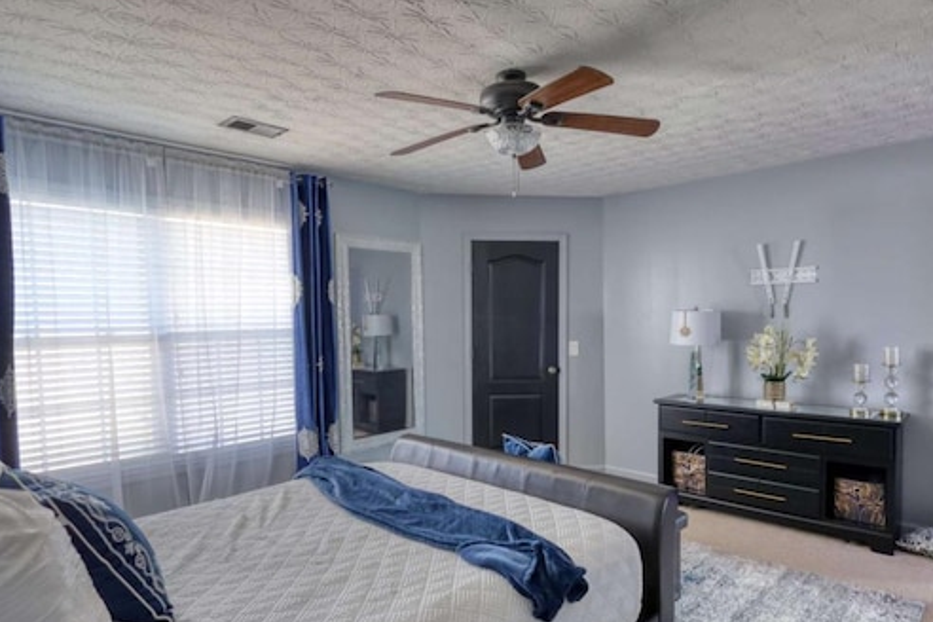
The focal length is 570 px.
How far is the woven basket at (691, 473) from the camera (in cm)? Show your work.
Opposite edges: (689, 450), (689, 494)
True size ≈ 31.4 cm
Size in the image = 494 - 450 = 44 px
Distance from the camera = focal length · true size / size in the image = 570 · 31.4 / 44 = 406.8 cm
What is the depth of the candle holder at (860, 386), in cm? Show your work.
Opposite edges: (861, 362), (860, 417)
True size ≈ 34.4 cm
Size in the image = √((861 - 860)² + (417 - 362)²) = 55 px
Distance from the camera = focal length · true size / size in the image = 570 · 34.4 / 55 = 356.5 cm
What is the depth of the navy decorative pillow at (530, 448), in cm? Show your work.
Opposite edges: (502, 443), (559, 456)
True size ≈ 29.0 cm
Size in the image = √((559 - 502)² + (456 - 443)²) = 58 px
Distance from the camera = focal length · true size / size in the image = 570 · 29.0 / 58 = 285.0 cm
